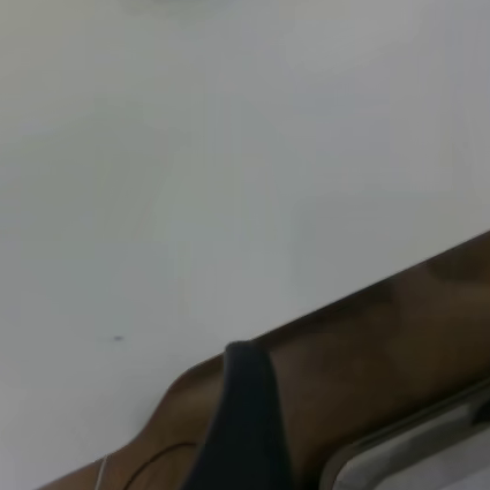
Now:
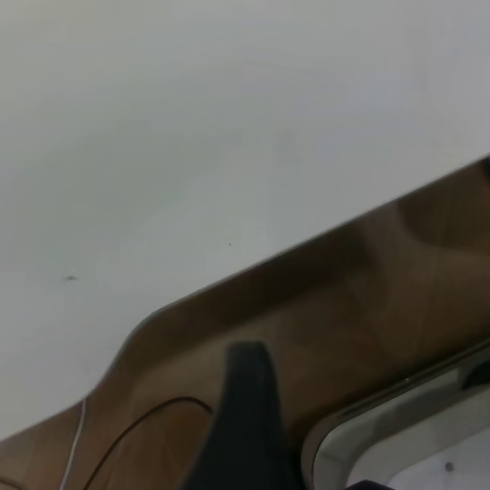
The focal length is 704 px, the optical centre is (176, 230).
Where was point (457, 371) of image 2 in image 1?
[467, 406]
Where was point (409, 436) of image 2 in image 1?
[421, 469]
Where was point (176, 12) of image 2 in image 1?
[206, 116]
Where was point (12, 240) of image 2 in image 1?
[65, 316]
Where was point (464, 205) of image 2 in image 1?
[477, 242]
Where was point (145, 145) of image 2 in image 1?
[179, 233]
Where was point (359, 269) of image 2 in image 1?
[375, 303]
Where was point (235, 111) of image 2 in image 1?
[257, 203]
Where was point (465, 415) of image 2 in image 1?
[474, 450]
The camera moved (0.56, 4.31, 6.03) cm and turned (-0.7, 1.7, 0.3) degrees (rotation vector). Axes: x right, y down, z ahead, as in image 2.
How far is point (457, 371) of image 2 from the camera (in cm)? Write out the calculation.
Same point in image 1: (467, 406)
Lens distortion: small
Corrected for the turn = (467, 406) rotated by (0.7, -1.7, -0.3) degrees = (443, 393)
Disparity in y = 393 - 371 = 22 px
Pixels from centre = 393 - 230 = 163 px
Depth = (focal length × move down - pixels from centre × move ahead) / disparity = (704 × 4.31 - 163 × 6.03) / 22 = (3034.24 - 982.89) / 22 = 2051.35 / 22 = 93.2 cm
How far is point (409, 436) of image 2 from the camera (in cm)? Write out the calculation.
Same point in image 1: (421, 469)
Lens distortion: small
Corrected for the turn = (421, 469) rotated by (0.7, -1.7, -0.3) degrees = (398, 456)
Disparity in y = 456 - 436 = 20 px
Pixels from centre = 456 - 230 = 226 px
Depth = (focal length × move down - pixels from centre × move ahead) / disparity = (704 × 4.31 - 226 × 6.03) / 20 = (3034.24 - 1362.78) / 20 = 1671.46 / 20 = 83.6 cm
